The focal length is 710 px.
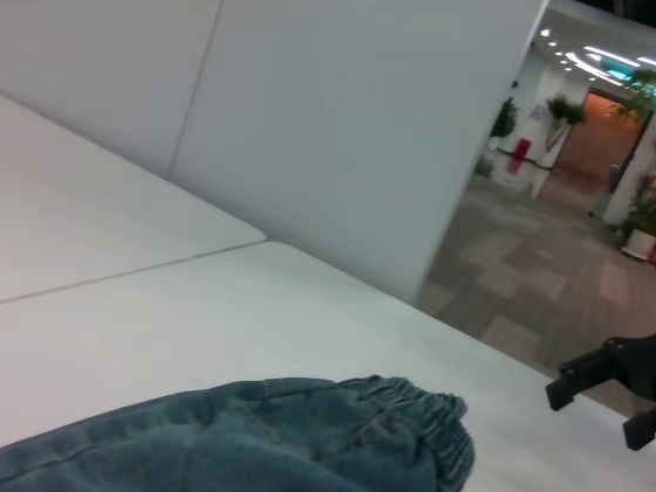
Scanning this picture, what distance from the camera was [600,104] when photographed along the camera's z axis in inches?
224.12

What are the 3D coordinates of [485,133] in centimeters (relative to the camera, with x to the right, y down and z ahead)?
(18.5, -13.2, 83.5)

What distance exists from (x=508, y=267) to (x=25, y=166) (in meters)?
3.497

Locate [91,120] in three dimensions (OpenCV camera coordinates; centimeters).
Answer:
(-33.9, -18.0, 103.1)

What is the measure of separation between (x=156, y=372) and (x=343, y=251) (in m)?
0.434

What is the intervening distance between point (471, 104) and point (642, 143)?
17.363 ft

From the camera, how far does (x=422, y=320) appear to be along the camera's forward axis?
82.2 centimetres

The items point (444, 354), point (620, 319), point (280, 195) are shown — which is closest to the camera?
point (444, 354)

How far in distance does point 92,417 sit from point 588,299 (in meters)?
3.925

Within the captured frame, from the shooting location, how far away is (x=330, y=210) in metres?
0.913

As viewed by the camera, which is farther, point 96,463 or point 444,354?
point 444,354

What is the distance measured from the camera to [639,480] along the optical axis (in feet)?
2.084

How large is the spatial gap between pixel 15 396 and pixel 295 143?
1.828ft

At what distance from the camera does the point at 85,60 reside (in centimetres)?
102.1

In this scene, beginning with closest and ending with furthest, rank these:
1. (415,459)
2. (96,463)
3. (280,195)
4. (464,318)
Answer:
(96,463), (415,459), (280,195), (464,318)

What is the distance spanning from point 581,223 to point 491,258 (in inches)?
85.33

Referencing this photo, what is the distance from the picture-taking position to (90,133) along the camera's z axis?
1034mm

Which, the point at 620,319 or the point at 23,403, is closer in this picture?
the point at 23,403

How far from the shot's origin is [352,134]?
0.889m

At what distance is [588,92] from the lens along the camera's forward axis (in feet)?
18.778

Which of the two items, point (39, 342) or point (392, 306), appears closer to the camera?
point (39, 342)

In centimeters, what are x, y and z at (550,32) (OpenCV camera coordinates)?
(177.0, -170.9, 571.5)

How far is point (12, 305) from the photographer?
1.730ft
